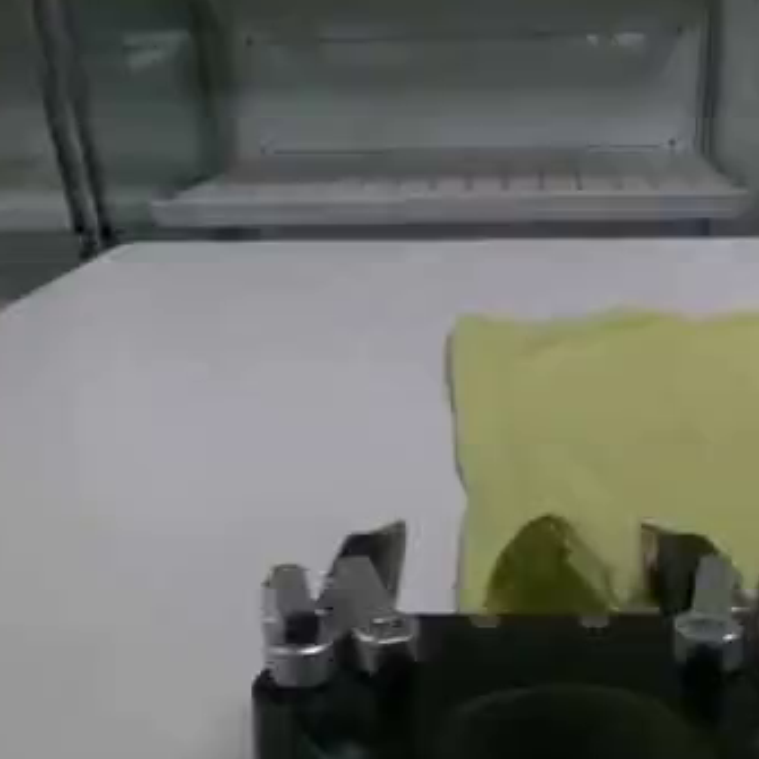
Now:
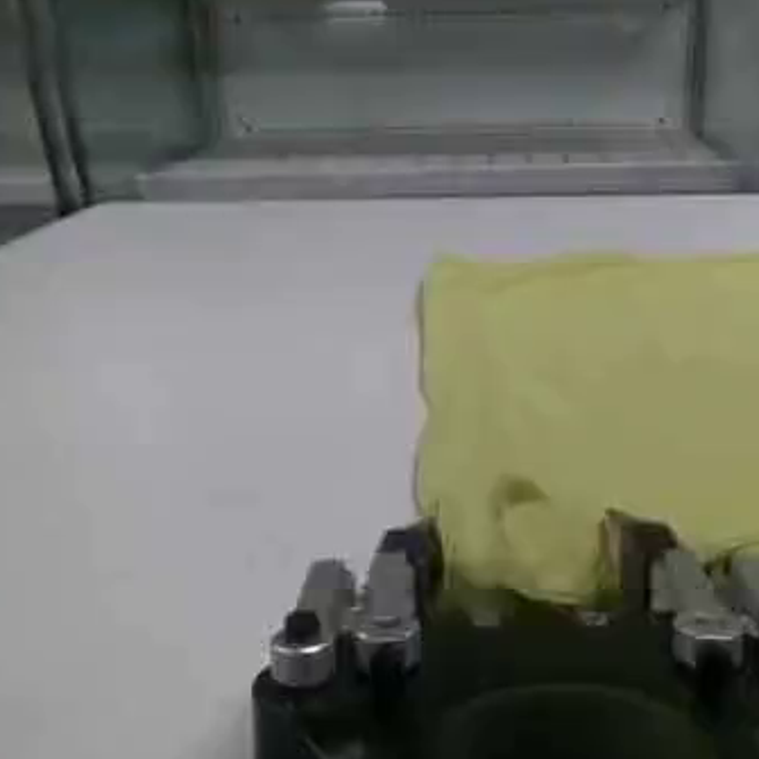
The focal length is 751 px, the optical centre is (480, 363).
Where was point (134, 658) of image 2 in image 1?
out of view
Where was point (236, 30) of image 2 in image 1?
[250, 52]
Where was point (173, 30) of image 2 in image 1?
[187, 53]
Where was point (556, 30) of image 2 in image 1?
[568, 53]
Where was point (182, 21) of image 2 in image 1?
[196, 44]
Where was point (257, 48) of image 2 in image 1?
[270, 70]
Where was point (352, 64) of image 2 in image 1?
[364, 86]
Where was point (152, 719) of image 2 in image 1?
out of view
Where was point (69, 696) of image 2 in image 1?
out of view
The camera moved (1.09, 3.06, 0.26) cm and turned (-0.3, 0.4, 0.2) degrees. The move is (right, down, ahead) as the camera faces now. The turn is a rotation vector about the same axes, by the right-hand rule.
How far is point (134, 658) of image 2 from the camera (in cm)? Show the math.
Match in image 1: out of view, so can't triangulate
Depth by eye: about 17.8 cm
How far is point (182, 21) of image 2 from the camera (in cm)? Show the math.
Match in image 1: (196, 44)
Lens distortion: small
Corrected for the turn = (196, 44) rotated by (0.3, -0.4, -0.2) degrees = (188, 39)
Parallax in y = 39 - 21 = 18 px
Pixels from centre = 39 - 363 = -324 px
Depth = (focal length * move down - pixels from centre * move ahead) / parallax = (751 * 3.06 - (-324) * 0.26) / 18 = (2298.06 - (-84.24)) / 18 = 2382.3 / 18 = 132.4 cm
